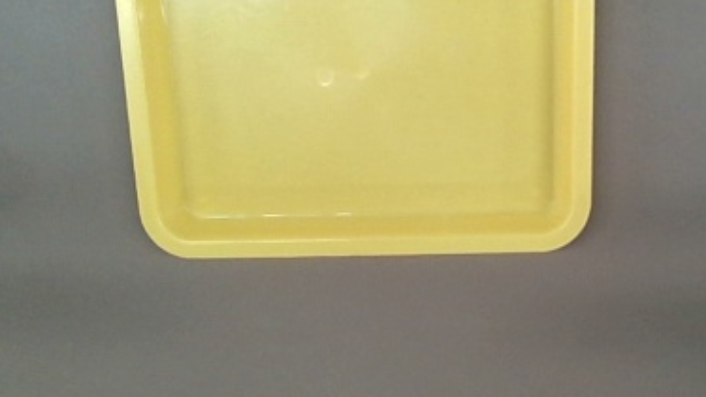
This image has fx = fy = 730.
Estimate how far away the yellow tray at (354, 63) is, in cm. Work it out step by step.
True size ~ 33.4 cm
Edge pixels: (123, 71), (594, 62)
Apparent size = sqrt((594 - 123)**2 + (71 - 62)**2) = 471 px
Distance from the camera = focal length * true size / apparent size = 730 * 33.4 / 471 = 51.8 cm
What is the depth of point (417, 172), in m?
0.56
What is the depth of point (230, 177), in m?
0.56
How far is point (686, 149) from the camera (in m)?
0.55
